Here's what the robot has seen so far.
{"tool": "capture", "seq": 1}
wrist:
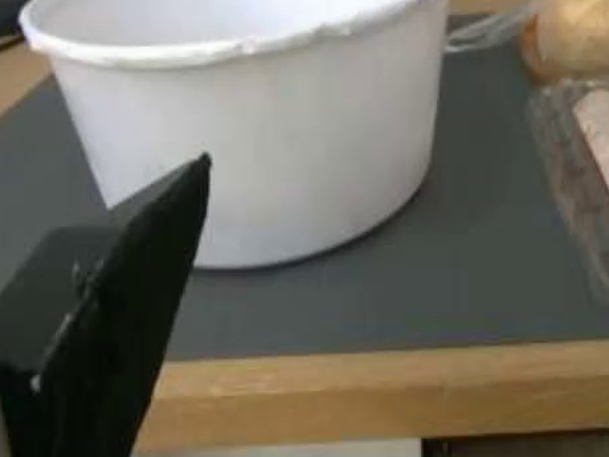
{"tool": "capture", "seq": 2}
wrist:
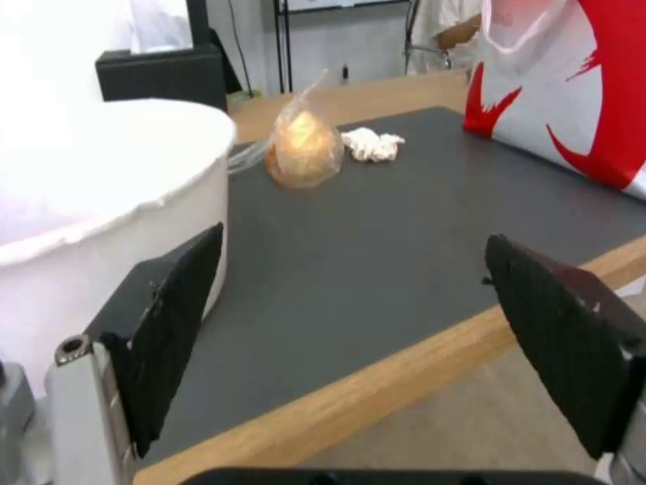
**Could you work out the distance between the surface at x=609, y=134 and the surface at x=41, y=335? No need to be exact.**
19 inches

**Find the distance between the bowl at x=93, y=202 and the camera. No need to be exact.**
13 inches

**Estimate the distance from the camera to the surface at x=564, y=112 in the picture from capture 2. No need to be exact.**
15 inches

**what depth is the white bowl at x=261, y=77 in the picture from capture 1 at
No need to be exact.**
10 inches

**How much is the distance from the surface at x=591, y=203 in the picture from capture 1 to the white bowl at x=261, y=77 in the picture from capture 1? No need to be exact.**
7 inches

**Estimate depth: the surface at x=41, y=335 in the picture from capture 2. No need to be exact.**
7 inches

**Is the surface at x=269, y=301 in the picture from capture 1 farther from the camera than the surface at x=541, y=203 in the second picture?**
No

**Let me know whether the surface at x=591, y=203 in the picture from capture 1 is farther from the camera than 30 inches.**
No

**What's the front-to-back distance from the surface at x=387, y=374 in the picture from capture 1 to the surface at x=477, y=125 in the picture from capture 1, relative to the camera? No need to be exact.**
6 inches

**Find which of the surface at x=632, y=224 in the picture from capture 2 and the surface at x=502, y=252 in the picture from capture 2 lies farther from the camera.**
The surface at x=632, y=224 in the picture from capture 2

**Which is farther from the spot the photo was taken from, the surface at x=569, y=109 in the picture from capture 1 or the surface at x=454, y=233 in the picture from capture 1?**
The surface at x=569, y=109 in the picture from capture 1

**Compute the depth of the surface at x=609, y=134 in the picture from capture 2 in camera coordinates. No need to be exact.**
14 inches

